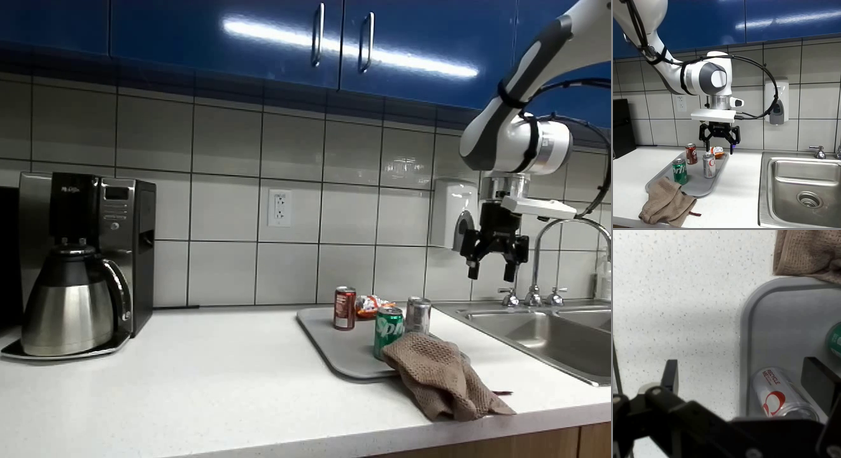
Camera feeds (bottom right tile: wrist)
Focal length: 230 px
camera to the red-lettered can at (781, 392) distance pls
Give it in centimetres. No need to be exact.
Its depth is about 31 centimetres.

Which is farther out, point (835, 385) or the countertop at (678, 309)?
The countertop at (678, 309), it's more distant.

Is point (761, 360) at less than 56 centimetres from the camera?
yes

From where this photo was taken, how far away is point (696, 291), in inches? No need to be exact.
Estimated at 12 inches.

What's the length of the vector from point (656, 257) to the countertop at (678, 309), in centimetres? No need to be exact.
Somewhere around 7 centimetres.

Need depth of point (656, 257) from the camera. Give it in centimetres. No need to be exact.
Approximately 29 centimetres.

